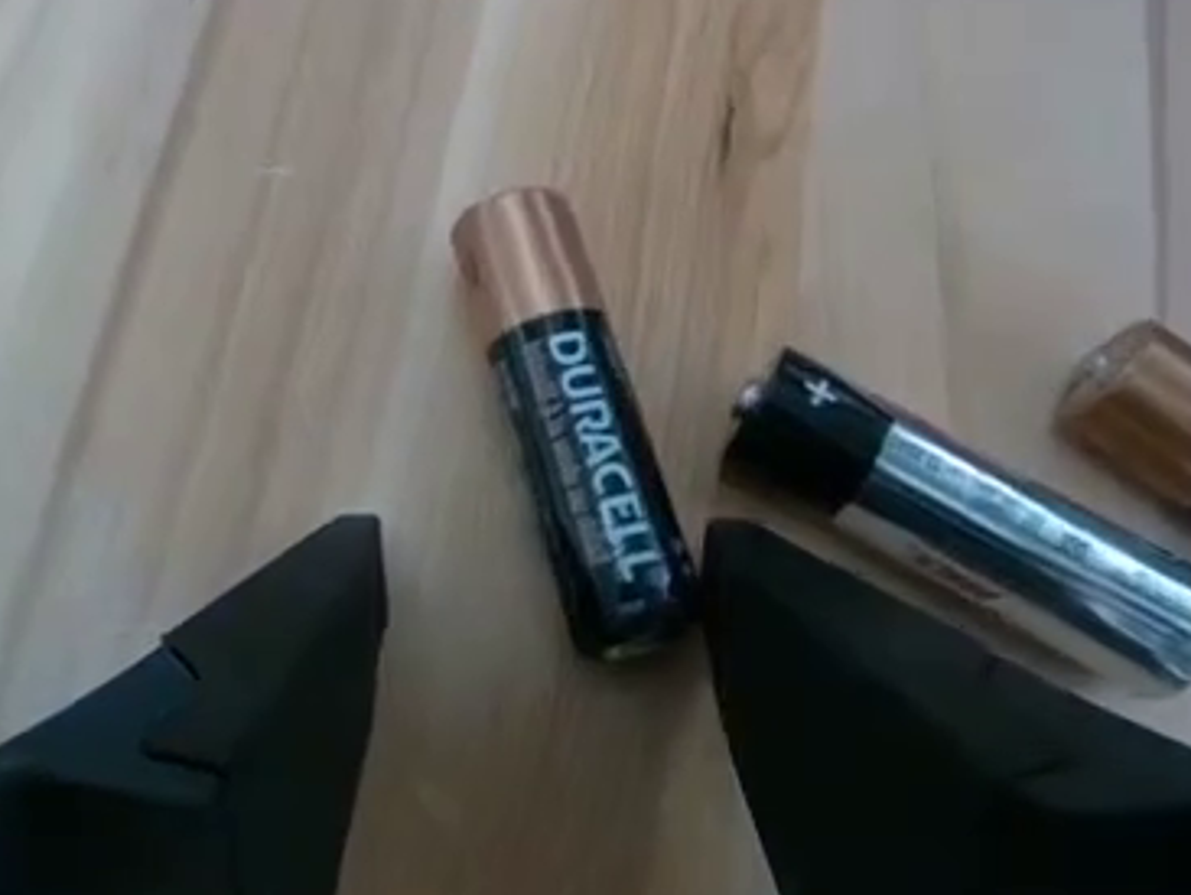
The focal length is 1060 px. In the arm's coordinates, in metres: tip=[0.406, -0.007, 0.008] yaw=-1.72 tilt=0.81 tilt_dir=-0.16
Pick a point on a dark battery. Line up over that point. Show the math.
Dark battery: pixel (587, 457)
Going straight down, the gripper lands at: (547, 576)
Error right in the picture ≈ 0.004 m
Error up in the picture ≈ 0.010 m
Picture right, in the arm's axes = (cos(yaw), sin(yaw)) = (cos(-1.72), sin(-1.72)) = (-0.149, -0.989)
Picture up, in the arm's axes = (-sin(yaw), cos(yaw)) = (0.989, -0.149)
Move = error right * picture right + error up * picture up = 0.004 * (-0.149, -0.989) + 0.010 * (0.989, -0.149) = (0.009, -0.005) m
New position = tip + move = (0.406, -0.007) + (0.009, -0.005) = (0.415, -0.012) m
Distance to move = sqrt(0.009^2 + (-0.005)^2) = 0.010 m
Already lined up (within 0.02 m)? 0.010 < 0.02, so yes
